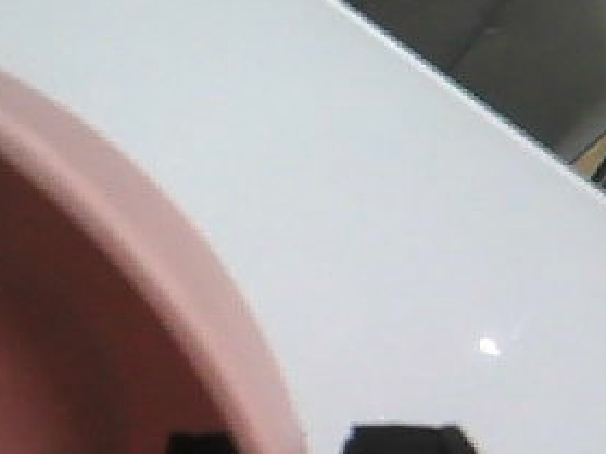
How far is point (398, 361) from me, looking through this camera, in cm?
45.9 cm
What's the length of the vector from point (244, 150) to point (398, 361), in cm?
13.0 cm
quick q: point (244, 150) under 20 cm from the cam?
no
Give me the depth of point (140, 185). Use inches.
4.2 in
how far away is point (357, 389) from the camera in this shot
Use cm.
43.7 cm
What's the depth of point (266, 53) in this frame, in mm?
583 mm
